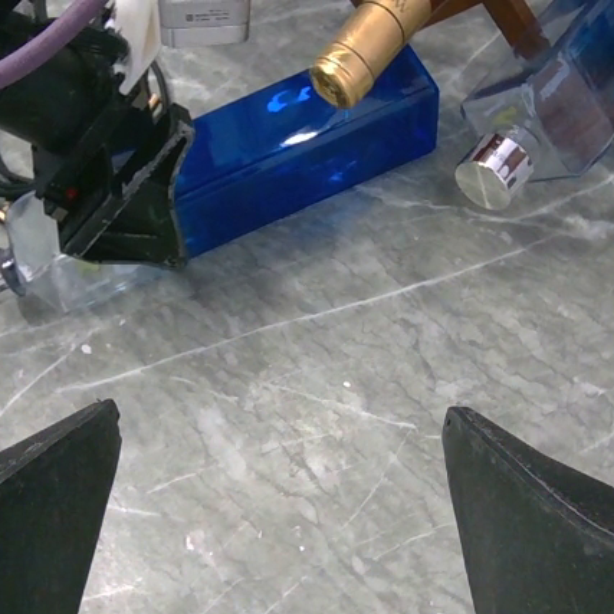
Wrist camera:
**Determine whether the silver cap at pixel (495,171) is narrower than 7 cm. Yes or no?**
Yes.

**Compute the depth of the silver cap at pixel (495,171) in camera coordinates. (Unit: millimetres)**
Approx. 310 mm.

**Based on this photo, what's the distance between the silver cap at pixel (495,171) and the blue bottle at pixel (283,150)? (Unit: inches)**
Approx. 5.1 in.

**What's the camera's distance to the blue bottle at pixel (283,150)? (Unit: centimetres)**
Approx. 37.5 cm.

